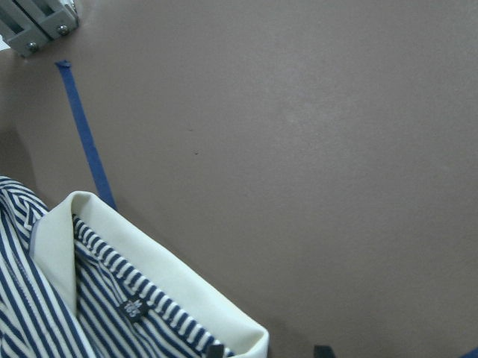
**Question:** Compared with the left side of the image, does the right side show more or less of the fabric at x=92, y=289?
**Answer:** less

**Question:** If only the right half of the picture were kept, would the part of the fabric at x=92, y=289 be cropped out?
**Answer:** yes

